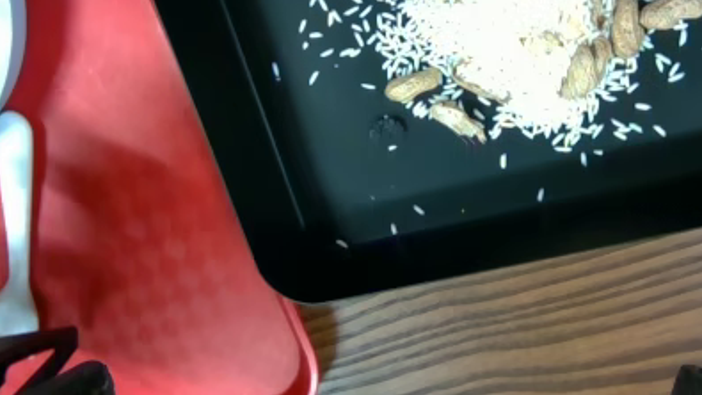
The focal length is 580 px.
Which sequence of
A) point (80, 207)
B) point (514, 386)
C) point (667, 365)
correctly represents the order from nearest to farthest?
point (667, 365) → point (514, 386) → point (80, 207)

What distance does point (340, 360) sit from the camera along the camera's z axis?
0.317 meters

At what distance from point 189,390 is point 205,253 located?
9.2 centimetres

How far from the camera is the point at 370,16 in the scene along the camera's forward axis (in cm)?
25.3

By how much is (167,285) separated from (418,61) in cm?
18.7

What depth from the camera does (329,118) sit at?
0.900ft

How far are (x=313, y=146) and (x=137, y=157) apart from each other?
9.7 cm

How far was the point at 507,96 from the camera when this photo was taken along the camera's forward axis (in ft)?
0.807

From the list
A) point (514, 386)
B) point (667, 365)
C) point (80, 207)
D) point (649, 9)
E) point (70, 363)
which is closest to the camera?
point (649, 9)

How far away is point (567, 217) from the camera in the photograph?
0.252 metres

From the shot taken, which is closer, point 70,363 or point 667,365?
point 667,365

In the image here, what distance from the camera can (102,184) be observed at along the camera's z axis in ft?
1.048

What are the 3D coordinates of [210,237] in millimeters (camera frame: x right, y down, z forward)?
(-74, 21, 313)

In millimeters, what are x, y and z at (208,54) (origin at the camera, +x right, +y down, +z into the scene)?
(-63, -64, 260)

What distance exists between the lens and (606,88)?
0.236 m

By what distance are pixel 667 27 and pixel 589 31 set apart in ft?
0.101

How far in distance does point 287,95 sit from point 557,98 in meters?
0.124

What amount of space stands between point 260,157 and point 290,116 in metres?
0.024

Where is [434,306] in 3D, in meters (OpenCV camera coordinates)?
(0.043, 0.055, 0.292)

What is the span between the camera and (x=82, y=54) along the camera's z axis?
29.8 cm

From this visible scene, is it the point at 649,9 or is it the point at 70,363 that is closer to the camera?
the point at 649,9

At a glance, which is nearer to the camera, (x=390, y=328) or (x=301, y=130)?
(x=301, y=130)

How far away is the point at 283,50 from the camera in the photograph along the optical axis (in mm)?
269
